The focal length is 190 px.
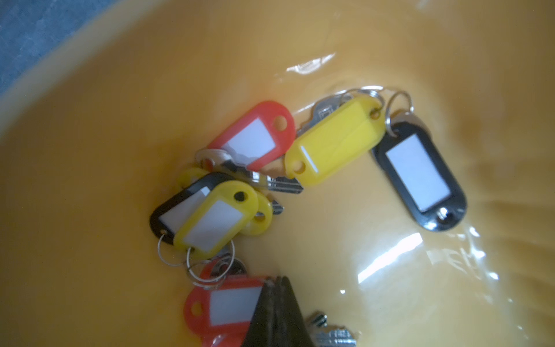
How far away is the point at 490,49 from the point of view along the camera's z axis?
0.218ft

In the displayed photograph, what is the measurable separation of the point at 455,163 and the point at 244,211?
0.094 meters

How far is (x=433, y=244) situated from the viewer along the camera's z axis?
9.0 centimetres

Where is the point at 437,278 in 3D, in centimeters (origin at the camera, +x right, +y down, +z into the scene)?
(7.6, 4.6, 9.1)

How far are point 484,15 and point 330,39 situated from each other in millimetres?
50

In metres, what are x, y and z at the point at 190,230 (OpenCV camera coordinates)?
(-0.038, 0.023, 0.086)

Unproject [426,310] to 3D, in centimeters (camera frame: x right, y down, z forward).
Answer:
(7.2, 6.0, 9.2)

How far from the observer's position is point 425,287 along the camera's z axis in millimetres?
92

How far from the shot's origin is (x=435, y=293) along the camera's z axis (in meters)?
0.092

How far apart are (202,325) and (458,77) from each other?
0.491 ft

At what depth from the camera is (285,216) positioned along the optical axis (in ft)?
0.312

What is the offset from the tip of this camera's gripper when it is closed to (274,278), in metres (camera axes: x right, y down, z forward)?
(0.000, -0.002, 0.001)

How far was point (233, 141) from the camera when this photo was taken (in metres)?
0.088

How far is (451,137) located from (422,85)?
2.5cm

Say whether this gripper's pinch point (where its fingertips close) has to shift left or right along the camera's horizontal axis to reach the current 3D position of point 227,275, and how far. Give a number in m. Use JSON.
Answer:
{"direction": "left", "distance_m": 0.024}

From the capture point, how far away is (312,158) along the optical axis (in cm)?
8.5

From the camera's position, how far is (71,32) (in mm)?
112

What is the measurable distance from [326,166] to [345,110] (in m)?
0.023

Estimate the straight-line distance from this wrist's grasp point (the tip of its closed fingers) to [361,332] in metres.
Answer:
0.048

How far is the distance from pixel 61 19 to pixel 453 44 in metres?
0.197

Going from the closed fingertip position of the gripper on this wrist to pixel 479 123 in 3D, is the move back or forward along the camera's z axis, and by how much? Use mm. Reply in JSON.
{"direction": "back", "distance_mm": 18}

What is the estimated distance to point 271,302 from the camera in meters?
0.076
